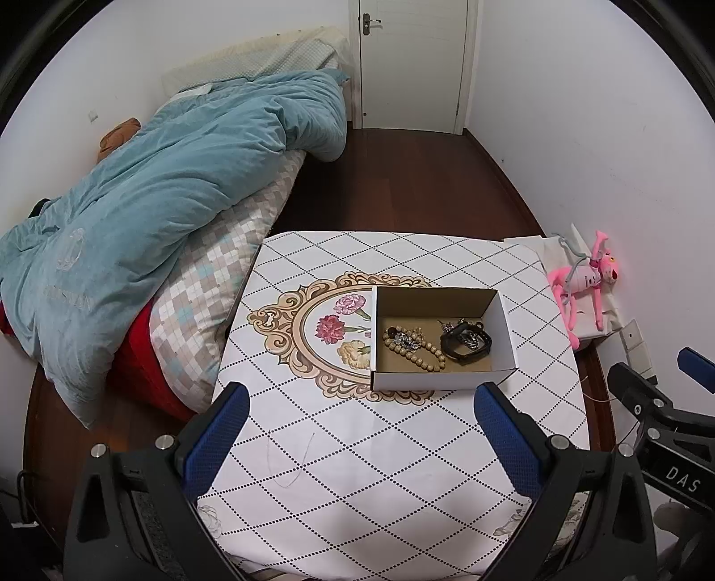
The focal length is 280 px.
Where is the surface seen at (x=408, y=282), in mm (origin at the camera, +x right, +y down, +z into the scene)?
(81, -36, 454)

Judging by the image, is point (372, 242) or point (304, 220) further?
point (304, 220)

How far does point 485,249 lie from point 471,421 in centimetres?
33.7

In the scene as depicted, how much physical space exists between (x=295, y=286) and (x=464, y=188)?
4.541ft

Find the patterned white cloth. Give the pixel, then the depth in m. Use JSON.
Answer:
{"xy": [358, 469], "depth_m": 0.291}

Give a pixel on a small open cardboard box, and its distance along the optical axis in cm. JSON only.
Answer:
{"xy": [439, 378], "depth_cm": 30.5}

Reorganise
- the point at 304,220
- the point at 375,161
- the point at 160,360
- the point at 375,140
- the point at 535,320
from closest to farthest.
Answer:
the point at 160,360, the point at 535,320, the point at 304,220, the point at 375,161, the point at 375,140

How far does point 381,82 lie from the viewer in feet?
5.31

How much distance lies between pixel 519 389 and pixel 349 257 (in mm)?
359

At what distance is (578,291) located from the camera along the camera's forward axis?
2.326 feet

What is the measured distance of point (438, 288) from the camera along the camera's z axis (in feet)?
1.17

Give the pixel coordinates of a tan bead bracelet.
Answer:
(415,353)

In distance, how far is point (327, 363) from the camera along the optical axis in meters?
0.37

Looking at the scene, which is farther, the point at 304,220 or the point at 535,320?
the point at 304,220

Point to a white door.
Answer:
(410, 63)

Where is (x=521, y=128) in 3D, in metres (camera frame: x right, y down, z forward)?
(0.892, -0.973, 1.093)

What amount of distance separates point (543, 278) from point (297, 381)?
1.596 ft

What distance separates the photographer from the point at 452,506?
0.26m

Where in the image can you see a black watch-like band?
[464, 344]

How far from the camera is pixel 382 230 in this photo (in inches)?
47.80

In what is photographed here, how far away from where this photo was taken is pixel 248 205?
0.57 metres

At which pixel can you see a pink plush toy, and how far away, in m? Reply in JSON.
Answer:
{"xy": [580, 282], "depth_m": 0.690}

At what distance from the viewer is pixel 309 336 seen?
399mm
